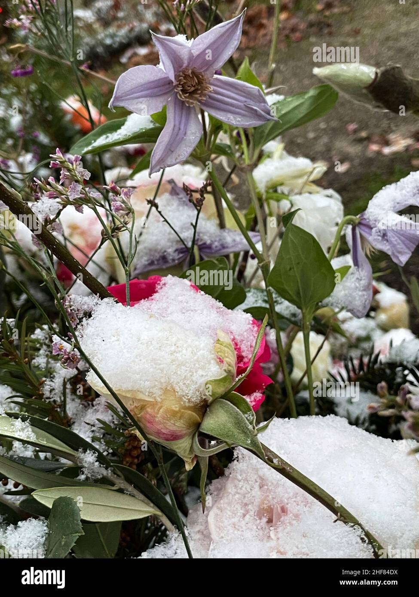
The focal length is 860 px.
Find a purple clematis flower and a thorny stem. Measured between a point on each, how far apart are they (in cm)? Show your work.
Purple clematis flower: at (191, 90), depth ~ 32.5 cm
Thorny stem: at (317, 495), depth ~ 28.7 cm
Offset across the image ~ 15.0 cm
Depth offset = 32.5 - 28.7 = 3.8 cm
Total distance = sqrt(offset across the image**2 + depth offset**2) = sqrt(15.0**2 + 3.8**2) = 15.5 cm
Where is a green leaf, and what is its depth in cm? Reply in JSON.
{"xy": [99, 503], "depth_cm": 28.8}
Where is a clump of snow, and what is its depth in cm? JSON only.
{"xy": [163, 342], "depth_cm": 28.0}
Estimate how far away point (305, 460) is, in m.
0.318
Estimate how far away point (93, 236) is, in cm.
44.2
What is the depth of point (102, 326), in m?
0.283
